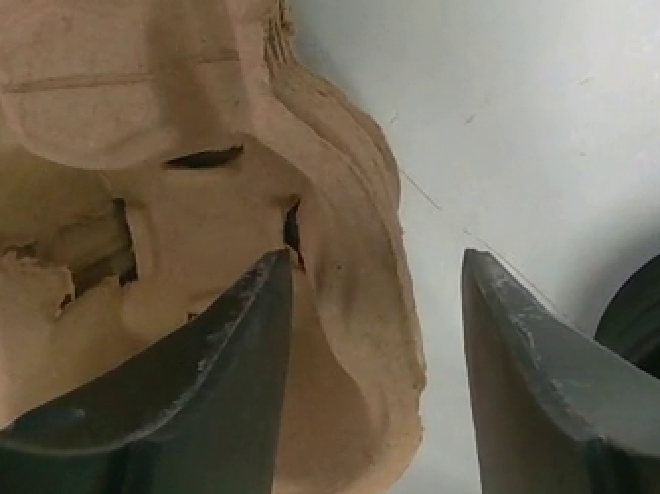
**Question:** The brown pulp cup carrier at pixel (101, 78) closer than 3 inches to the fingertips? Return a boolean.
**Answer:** True

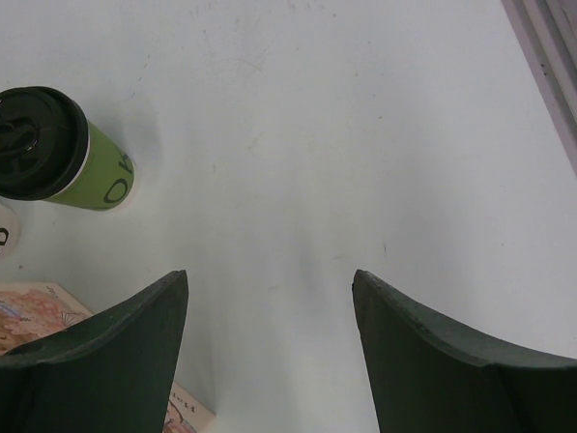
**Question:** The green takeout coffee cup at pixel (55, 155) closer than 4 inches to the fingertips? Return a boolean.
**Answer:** False

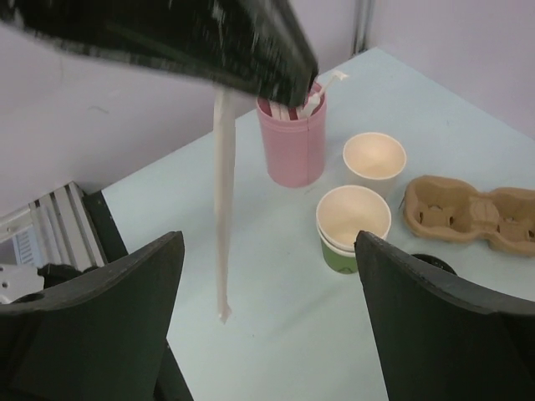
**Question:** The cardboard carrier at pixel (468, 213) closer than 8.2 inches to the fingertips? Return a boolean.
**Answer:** False

